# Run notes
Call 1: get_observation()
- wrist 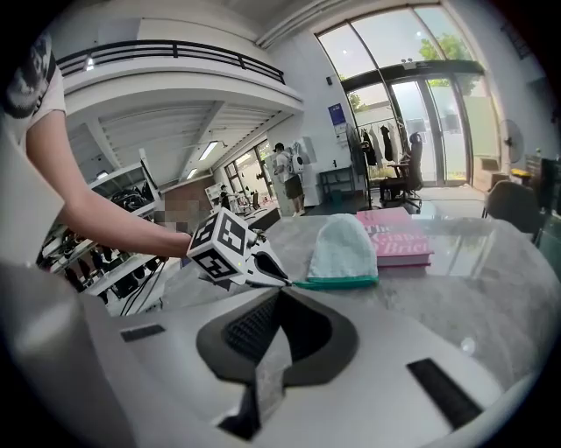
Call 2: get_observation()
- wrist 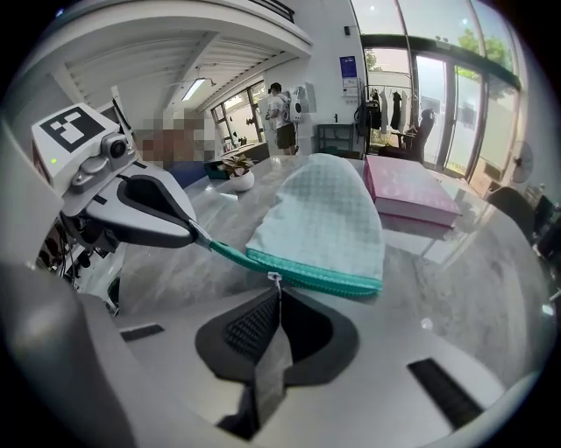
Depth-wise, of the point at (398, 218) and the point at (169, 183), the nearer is the point at (169, 183).
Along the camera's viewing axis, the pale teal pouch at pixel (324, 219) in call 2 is 0.15m out.
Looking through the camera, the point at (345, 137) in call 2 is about 2.30m away.
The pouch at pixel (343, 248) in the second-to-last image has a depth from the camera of 0.27m.
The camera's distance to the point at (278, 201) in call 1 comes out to 3.61m.
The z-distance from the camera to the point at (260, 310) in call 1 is 0.08m.
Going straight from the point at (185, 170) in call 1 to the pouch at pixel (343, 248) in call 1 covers 5.35m.
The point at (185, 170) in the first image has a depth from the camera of 3.92m.
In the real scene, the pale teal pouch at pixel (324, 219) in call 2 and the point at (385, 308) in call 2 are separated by 0.11m, point to point.
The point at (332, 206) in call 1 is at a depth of 2.71m.
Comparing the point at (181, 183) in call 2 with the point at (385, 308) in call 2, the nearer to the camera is the point at (385, 308) in call 2.
